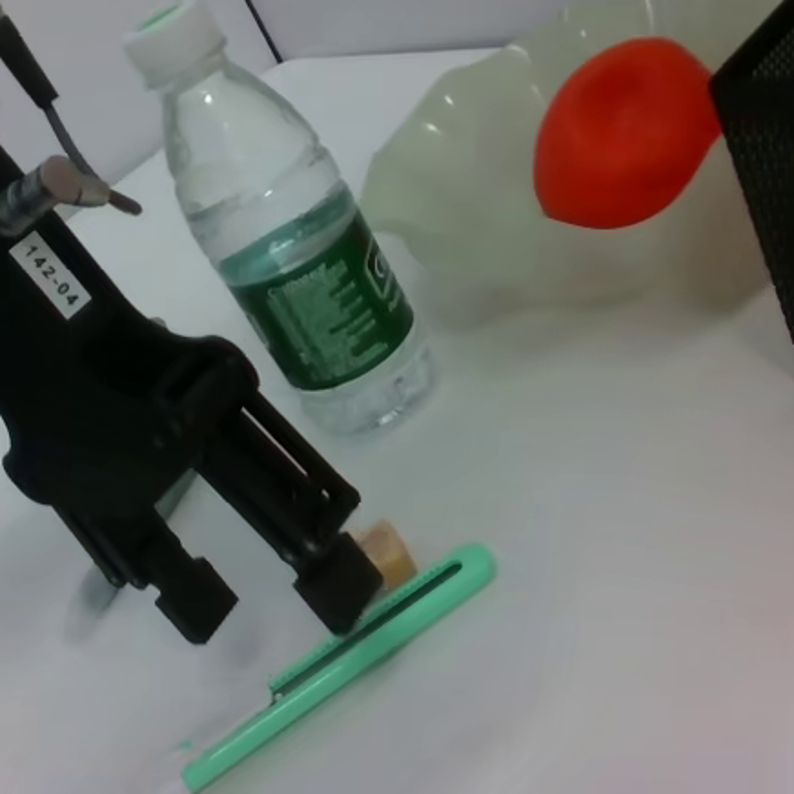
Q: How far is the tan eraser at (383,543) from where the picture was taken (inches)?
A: 14.5 in from the camera.
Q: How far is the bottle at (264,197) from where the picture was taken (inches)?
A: 15.6 in from the camera.
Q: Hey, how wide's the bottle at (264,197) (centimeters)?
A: Around 5.7 cm, I'd say.
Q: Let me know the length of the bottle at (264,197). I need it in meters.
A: It's 0.178 m long.
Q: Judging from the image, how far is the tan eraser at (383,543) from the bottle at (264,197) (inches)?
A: It's about 5.1 in.
